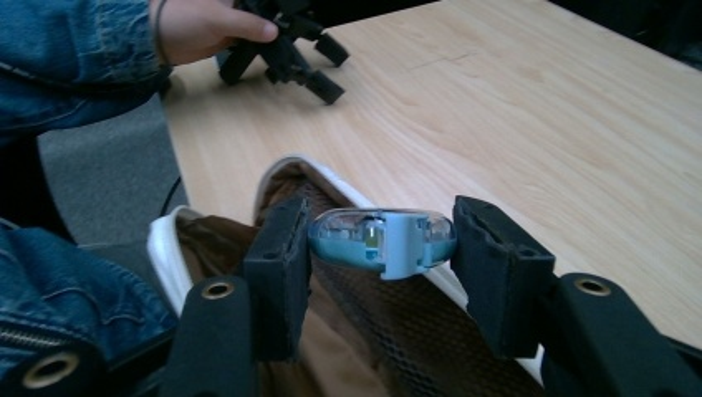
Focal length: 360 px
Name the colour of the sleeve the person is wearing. Denim blue
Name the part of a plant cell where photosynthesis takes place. Photosynthesis takes place in the chloroplasts.
Looking at this photo, is the blue dispenser at (381, 240) or the open pouch at (206, 240) farther from where the picture was taken? The open pouch is further.
So is the surface at (581, 255) further from the camera than 10 cm, would you say? yes
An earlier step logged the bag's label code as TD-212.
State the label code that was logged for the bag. The label code logged for the bag was TD-212.
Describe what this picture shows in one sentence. A black two-jaw gripper holds a small clear and blue plastic object above an open brown bag with white edging, next to a wooden table where a person's hand rests on a black device.
